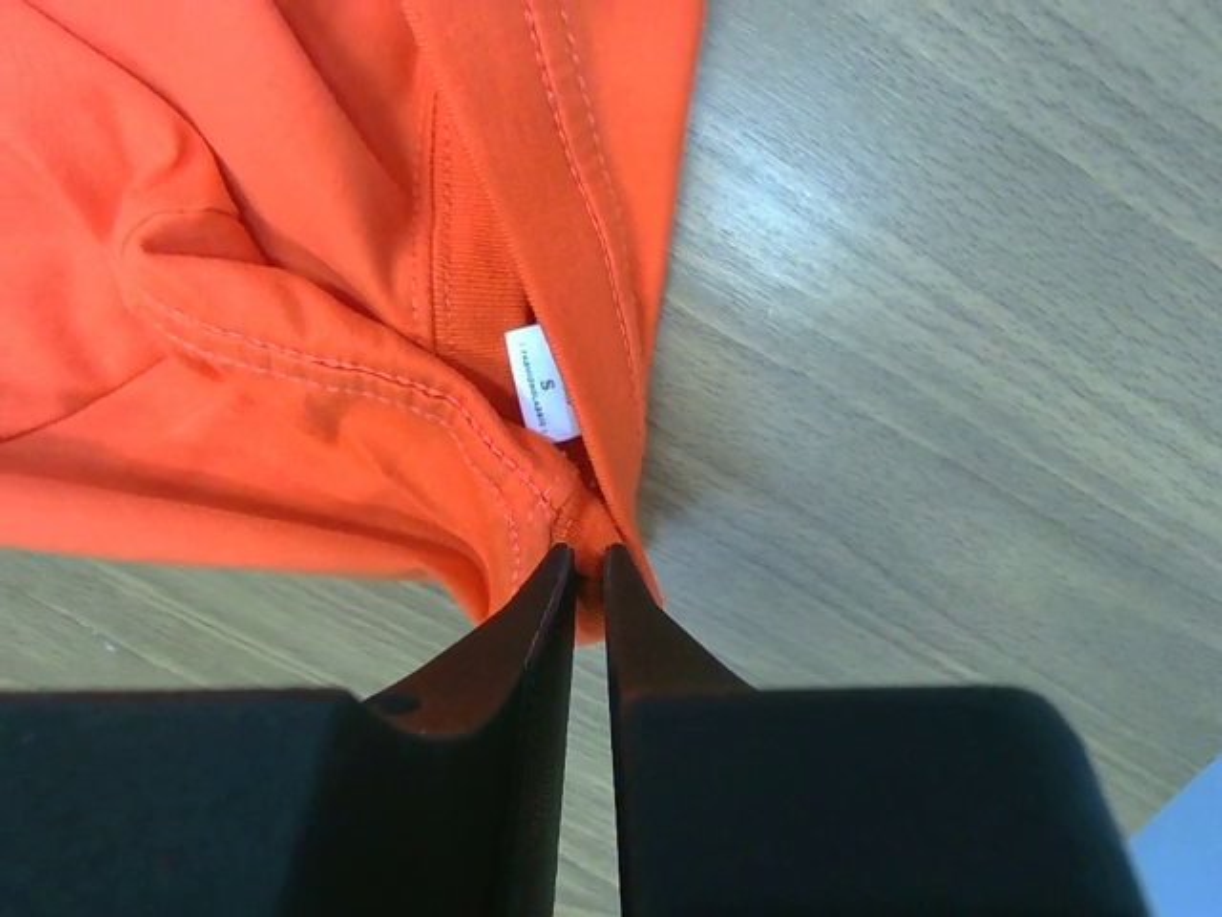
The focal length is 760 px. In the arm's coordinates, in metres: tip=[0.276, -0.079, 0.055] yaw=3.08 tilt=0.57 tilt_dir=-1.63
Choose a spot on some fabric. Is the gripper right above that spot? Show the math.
Fabric: at (287, 218)
Going straight down, the gripper lands at: (593, 510)
Gap right in the image ≈ -0.067 m
Gap up in the image ≈ 0.066 m
Image right, in the arm's axes = (cos(yaw), sin(yaw)) = (cos(3.08), sin(3.08)) = (-0.998, 0.062)
Image up, in the arm's axes = (-sin(yaw), cos(yaw)) = (-0.062, -0.998)
Move = gap right · image right + gap up · image up = -0.067 · (-0.998, 0.062) + 0.066 · (-0.062, -0.998) = (0.063, -0.070) m
New position = tip + move = (0.276, -0.079) + (0.063, -0.070) = (0.339, -0.149) m
Distance to move = √(0.063² + (-0.070)²) = 0.094 m
Lined up (within 0.02 m)? 0.094 ≥ 0.02, so no
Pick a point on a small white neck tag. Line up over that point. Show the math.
Small white neck tag: at (548, 415)
Going straight down, the gripper lands at: (593, 510)
Gap right in the image ≈ -0.009 m
Gap up in the image ≈ 0.021 m
Image right, in the arm's axes = (cos(yaw), sin(yaw)) = (cos(3.08), sin(3.08)) = (-0.998, 0.062)
Image up, in the arm's axes = (-sin(yaw), cos(yaw)) = (-0.062, -0.998)
Move = gap right · image right + gap up · image up = -0.009 · (-0.998, 0.062) + 0.021 · (-0.062, -0.998) = (0.008, -0.022) m
New position = tip + move = (0.276, -0.079) + (0.008, -0.022) = (0.284, -0.101) m
Distance to move = √(0.008² + (-0.022)²) = 0.023 m
Lined up already (within 0.02 m)? 0.023 ≥ 0.02, so no
